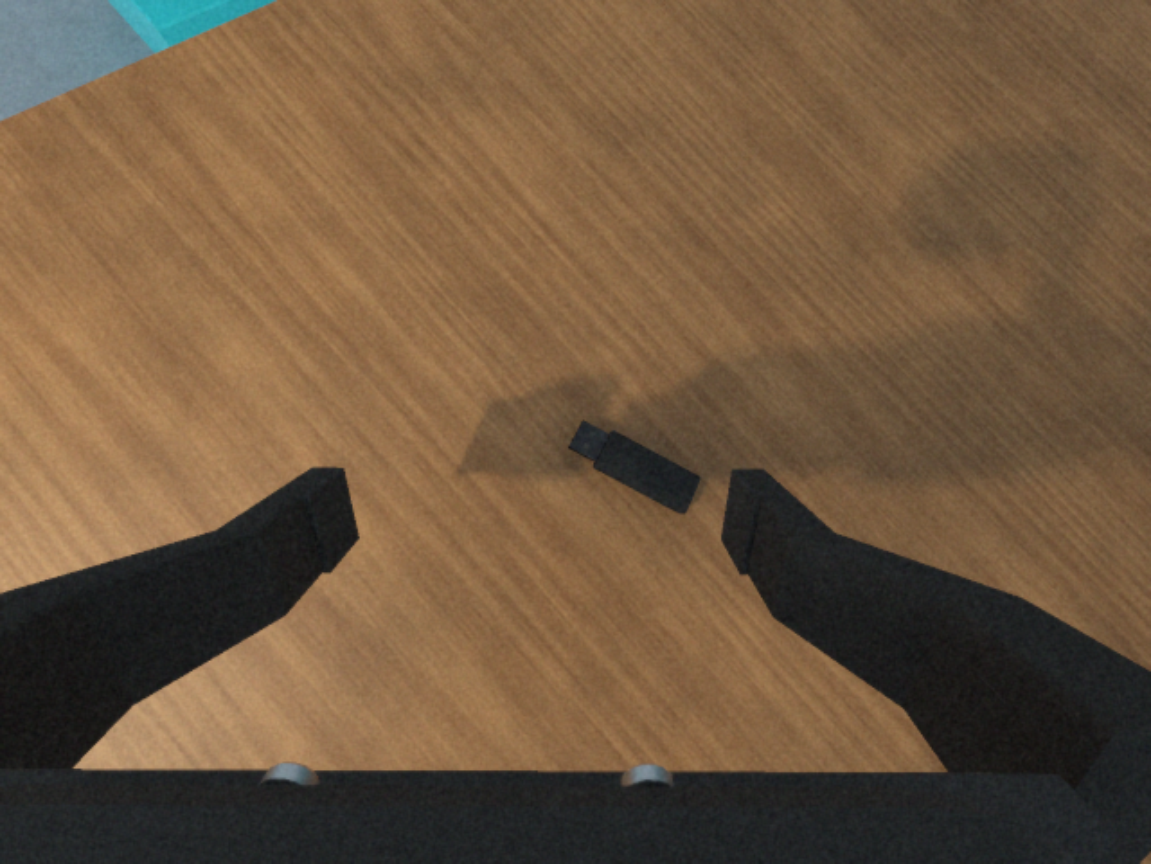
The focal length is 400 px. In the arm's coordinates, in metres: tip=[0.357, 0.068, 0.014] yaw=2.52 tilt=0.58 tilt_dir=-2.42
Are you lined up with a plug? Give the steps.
Plug: at (637, 467)
Going straight down, the gripper lands at: (532, 506)
Offset right in the picture ≈ 0.039 m
Offset up in the picture ≈ 0.014 m
Picture right, in the arm's axes = (cos(yaw), sin(yaw)) = (cos(2.52), sin(2.52)) = (-0.813, 0.582)
Picture up, in the arm's axes = (-sin(yaw), cos(yaw)) = (-0.582, -0.813)
Move = offset right × picture right + offset up × picture up = 0.039 × (-0.813, 0.582) + 0.014 × (-0.582, -0.813) = (-0.040, 0.011) m
New position = tip + move = (0.357, 0.068) + (-0.040, 0.011) = (0.317, 0.079) m
Distance to move = √((-0.040)² + 0.011²) = 0.041 m
Lined up (within 0.02 m)? 0.041 ≥ 0.02, so no
